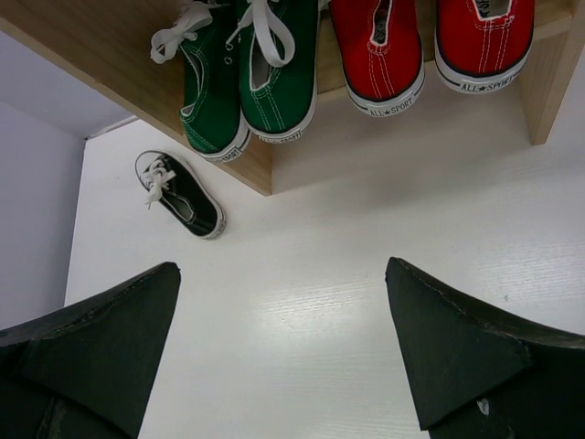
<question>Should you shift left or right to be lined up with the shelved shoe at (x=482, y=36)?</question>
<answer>right</answer>
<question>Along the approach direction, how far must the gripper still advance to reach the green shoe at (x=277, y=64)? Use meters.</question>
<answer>0.190</answer>
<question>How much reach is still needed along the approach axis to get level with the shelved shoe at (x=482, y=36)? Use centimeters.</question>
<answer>15.0</answer>
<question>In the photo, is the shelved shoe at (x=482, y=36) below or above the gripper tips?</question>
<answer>above</answer>
